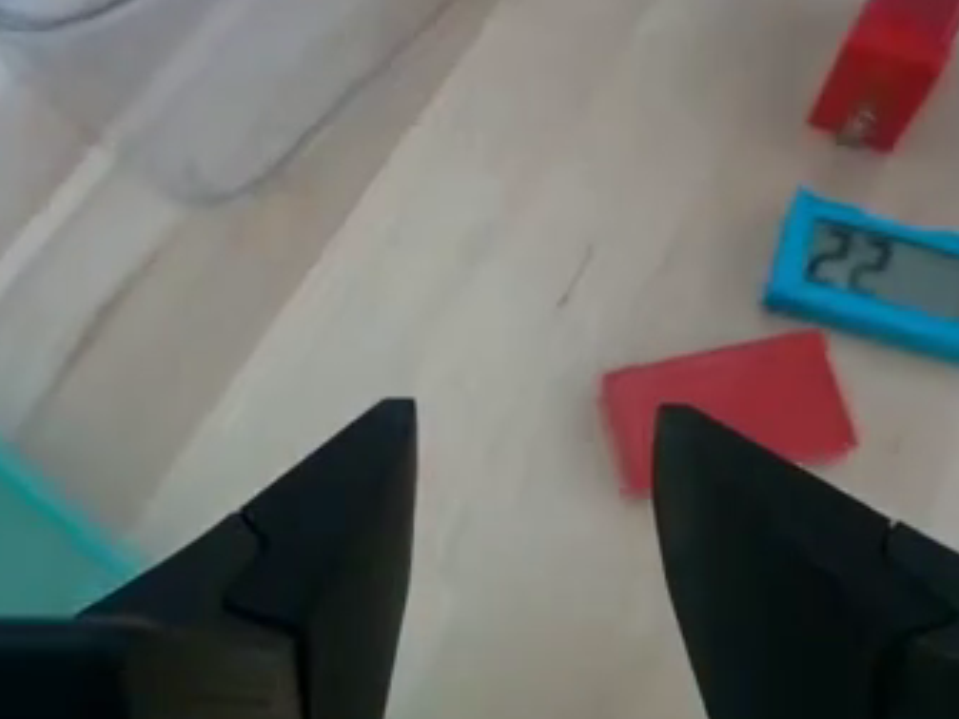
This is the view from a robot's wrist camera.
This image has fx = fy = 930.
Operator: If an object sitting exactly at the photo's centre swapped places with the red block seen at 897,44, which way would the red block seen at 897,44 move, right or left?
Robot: left
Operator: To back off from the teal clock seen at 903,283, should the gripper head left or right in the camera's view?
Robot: left
